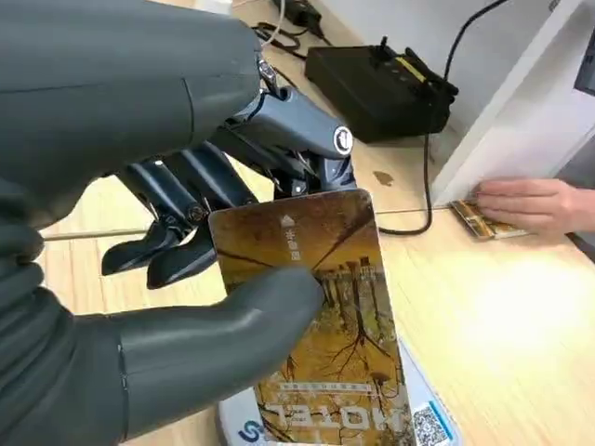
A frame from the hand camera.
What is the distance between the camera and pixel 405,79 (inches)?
Approx. 22.9 inches.
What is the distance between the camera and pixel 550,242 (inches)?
Approx. 20.6 inches.
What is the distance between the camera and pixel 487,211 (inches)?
Approx. 19.2 inches.
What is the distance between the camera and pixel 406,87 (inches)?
Approx. 22.4 inches.
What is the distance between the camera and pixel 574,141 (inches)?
Approx. 20.0 inches.
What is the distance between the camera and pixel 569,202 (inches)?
Approx. 17.9 inches.
